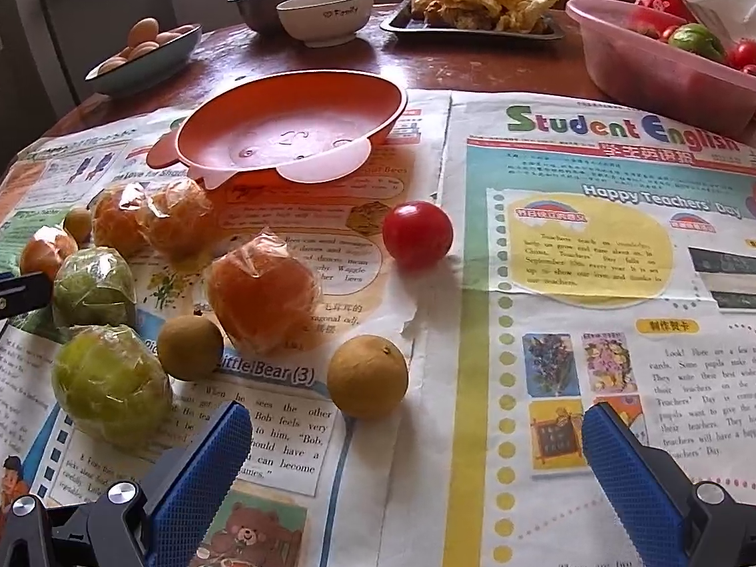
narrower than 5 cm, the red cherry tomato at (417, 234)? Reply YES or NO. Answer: YES
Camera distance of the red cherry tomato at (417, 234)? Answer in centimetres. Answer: 15.7 cm
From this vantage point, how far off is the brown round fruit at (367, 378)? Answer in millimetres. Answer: 118 mm
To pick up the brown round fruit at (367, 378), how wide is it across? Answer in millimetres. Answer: 27 mm
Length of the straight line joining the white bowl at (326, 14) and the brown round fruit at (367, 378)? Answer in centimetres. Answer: 40.2 cm
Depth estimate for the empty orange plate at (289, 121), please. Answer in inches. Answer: 10.2 in
